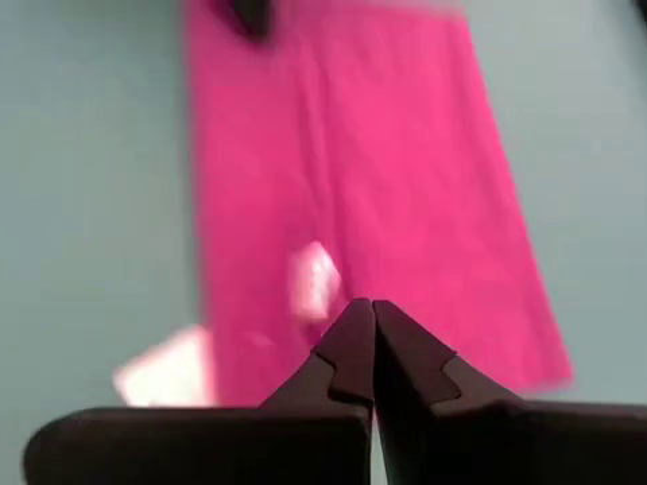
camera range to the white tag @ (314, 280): 20.6 cm.
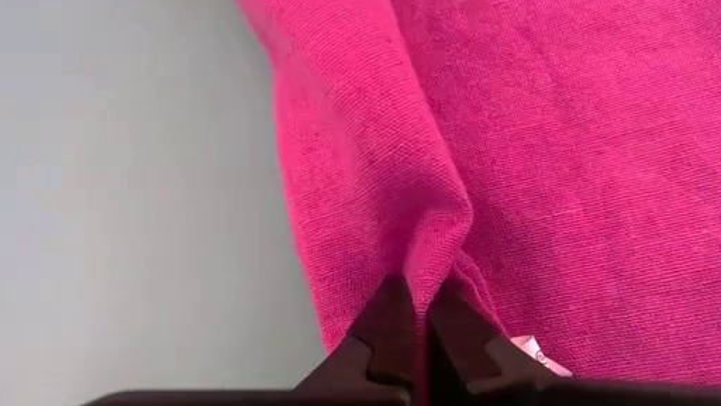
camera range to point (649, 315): 11.8 cm.
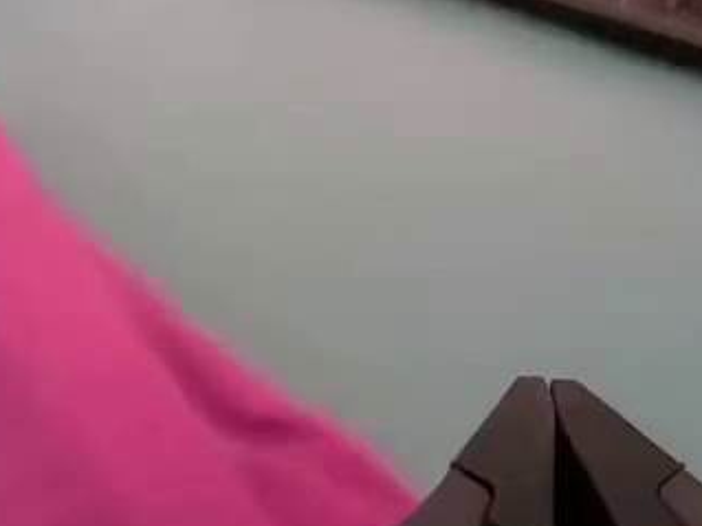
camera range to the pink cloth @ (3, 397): 17.9 cm.
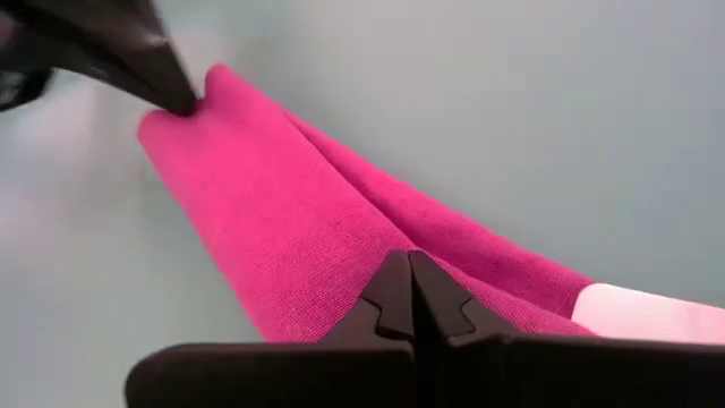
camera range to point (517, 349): 4.0 cm.
